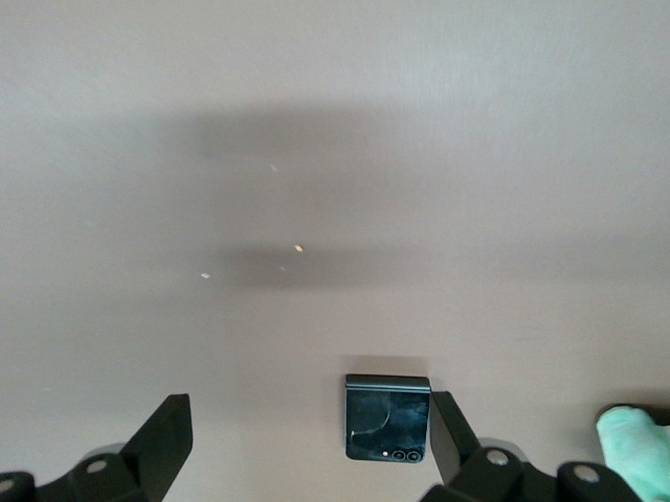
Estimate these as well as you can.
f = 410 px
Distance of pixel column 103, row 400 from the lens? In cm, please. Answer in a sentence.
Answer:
The z-distance from the camera to pixel column 103, row 400 is 38.1 cm.
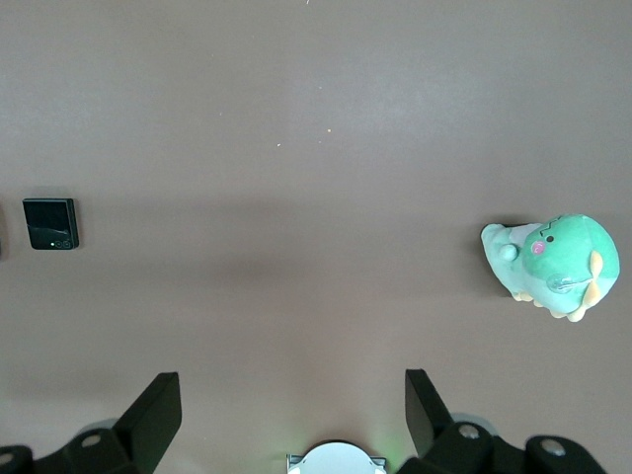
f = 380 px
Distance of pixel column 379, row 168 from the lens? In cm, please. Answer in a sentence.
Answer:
The z-distance from the camera to pixel column 379, row 168 is 59.7 cm.
